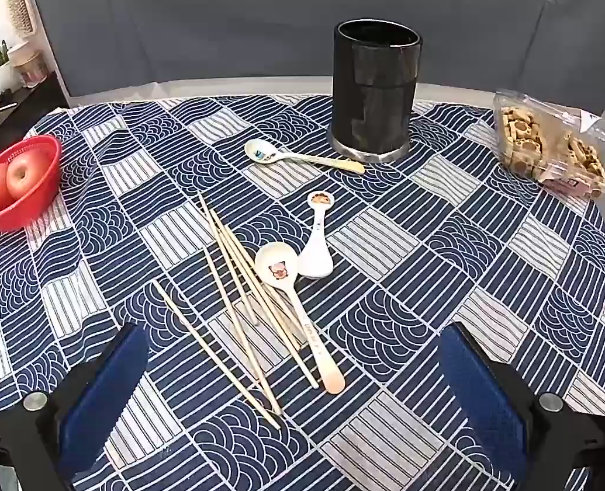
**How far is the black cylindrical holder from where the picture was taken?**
37.9 cm

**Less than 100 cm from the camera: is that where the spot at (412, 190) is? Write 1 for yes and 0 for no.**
1

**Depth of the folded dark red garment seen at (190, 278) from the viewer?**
I don't see the folded dark red garment anywhere in the frame.

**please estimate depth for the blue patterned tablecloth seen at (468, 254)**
36.4 cm

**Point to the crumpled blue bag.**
I'd need a view that shows the crumpled blue bag, and this one doesn't.

